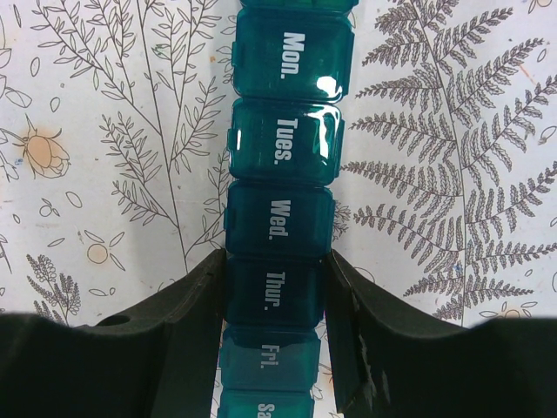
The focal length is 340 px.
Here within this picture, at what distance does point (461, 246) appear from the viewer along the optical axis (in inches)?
6.07

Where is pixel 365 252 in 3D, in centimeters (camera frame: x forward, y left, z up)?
(15.4, -3.9, -1.8)

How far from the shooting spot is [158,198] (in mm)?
147

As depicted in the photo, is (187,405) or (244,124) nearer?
(187,405)

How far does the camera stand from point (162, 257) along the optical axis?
152mm

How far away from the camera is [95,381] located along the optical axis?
0.158 feet

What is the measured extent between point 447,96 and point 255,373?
138 millimetres

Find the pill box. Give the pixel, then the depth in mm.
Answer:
[280,148], 120 mm

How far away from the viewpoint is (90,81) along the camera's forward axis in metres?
0.137

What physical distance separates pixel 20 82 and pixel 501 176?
205 millimetres

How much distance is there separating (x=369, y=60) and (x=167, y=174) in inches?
3.76

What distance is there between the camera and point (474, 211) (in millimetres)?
151

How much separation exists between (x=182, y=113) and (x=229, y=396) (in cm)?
11.8

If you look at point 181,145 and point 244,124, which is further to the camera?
point 181,145

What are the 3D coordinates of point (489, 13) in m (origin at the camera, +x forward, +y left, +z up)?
(0.134, -0.084, 0.079)

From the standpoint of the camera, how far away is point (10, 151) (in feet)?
0.465

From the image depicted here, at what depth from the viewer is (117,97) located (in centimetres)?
13.8

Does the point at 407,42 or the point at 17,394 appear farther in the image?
the point at 407,42
